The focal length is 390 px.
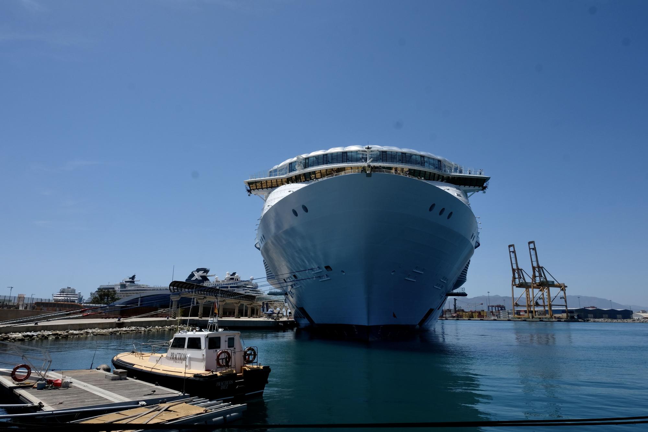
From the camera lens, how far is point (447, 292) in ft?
99.3

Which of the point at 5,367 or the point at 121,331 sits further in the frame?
the point at 121,331

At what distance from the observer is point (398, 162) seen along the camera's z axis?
29141 mm

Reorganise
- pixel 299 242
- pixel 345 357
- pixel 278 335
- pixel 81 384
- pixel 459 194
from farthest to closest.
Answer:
pixel 278 335
pixel 459 194
pixel 299 242
pixel 345 357
pixel 81 384

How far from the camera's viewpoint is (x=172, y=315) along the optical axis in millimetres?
49719

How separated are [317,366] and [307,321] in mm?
11040

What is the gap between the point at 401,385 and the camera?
14.1 m

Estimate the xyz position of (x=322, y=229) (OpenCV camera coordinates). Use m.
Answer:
(-0.06, 0.75, 21.58)

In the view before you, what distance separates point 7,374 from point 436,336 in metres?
33.8

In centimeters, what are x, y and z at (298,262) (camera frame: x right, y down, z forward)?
(-160, 290, 2461)

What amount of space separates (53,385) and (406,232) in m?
16.1

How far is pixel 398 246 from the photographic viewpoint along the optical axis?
21.1 m

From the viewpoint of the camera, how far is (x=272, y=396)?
494 inches

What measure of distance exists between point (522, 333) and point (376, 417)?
4928 cm

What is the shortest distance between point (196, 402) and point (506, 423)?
26.5 feet

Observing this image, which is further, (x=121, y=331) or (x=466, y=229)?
(x=121, y=331)

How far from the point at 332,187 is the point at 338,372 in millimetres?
9096

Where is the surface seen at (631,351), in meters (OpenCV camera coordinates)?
(23.34, 10.29, 29.56)

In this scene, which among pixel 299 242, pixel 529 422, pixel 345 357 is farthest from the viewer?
pixel 299 242

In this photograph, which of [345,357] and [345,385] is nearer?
[345,385]

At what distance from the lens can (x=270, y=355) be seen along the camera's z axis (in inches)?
888

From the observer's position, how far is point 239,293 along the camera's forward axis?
5144 cm

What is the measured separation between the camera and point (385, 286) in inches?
867
